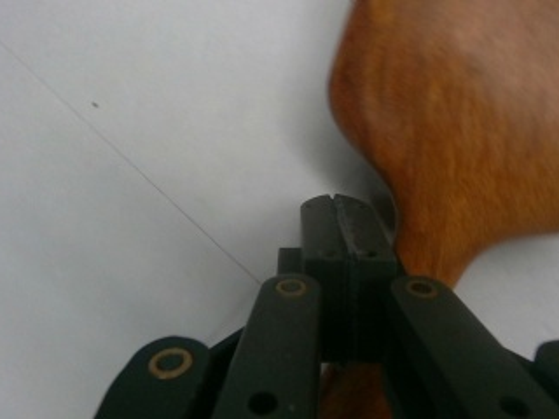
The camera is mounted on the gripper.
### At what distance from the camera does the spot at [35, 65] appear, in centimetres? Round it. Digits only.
15

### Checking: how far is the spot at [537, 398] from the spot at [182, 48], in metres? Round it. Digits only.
0.14

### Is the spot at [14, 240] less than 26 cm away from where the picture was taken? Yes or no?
Yes.

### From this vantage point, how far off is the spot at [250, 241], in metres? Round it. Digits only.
0.13

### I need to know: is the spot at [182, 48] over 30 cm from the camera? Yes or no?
No.

